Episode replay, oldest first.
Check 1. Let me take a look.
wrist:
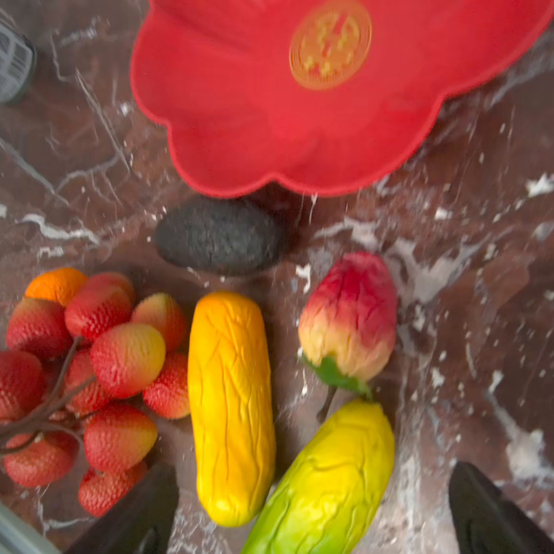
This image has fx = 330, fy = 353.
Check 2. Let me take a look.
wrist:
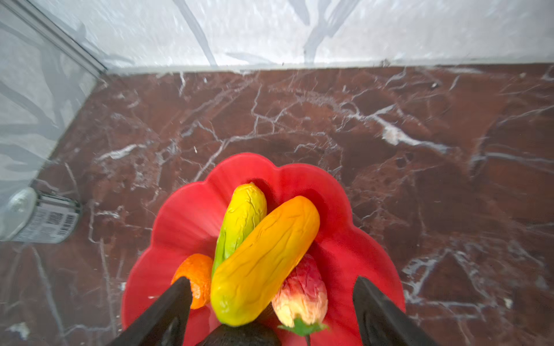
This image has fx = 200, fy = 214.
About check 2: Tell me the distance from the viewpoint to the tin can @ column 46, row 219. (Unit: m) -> 0.298 meters
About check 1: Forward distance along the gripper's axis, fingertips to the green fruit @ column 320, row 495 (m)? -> 0.027 meters
